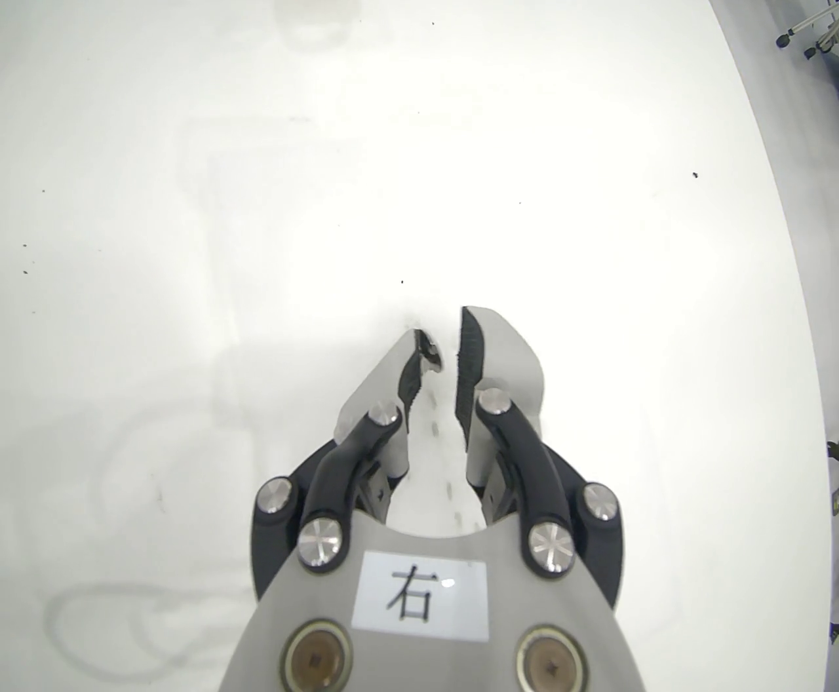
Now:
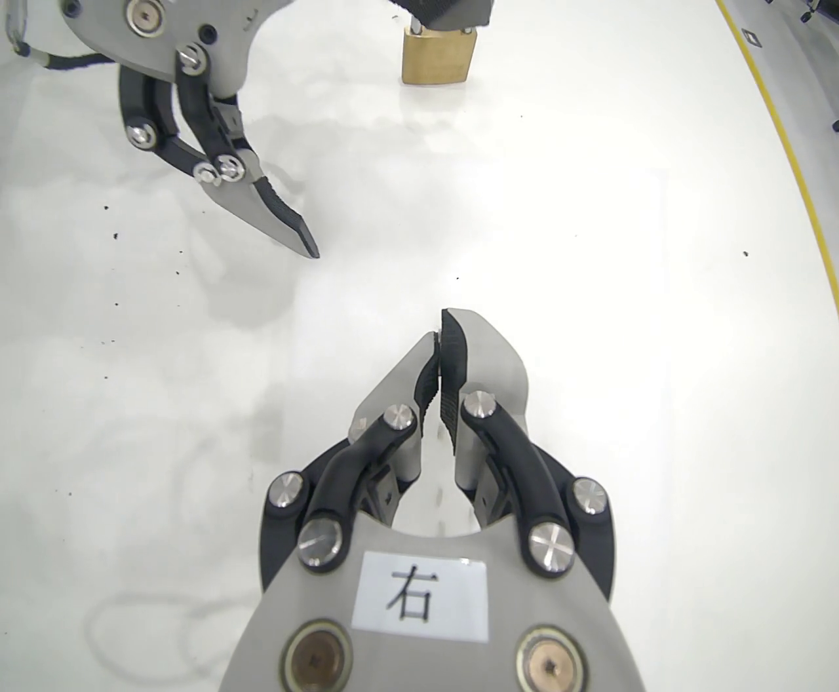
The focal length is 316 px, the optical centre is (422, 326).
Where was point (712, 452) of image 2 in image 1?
[663, 392]
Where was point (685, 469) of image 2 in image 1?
[636, 413]
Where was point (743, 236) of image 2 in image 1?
[691, 154]
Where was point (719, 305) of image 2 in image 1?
[666, 234]
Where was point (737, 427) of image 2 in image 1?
[688, 363]
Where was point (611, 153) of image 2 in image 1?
[542, 63]
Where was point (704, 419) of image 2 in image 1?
[654, 359]
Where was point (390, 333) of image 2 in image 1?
[295, 309]
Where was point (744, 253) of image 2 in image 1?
[693, 173]
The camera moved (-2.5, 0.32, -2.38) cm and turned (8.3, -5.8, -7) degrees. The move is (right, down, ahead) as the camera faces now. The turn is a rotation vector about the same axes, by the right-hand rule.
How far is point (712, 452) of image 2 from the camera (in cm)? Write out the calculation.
Match in image 1: (663, 392)
Lens distortion: too large to triangulate
Depth by eye ≈ 17.1 cm
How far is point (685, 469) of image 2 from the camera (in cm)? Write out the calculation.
Match in image 1: (636, 413)
Lens distortion: too large to triangulate
Depth by eye ≈ 16.7 cm
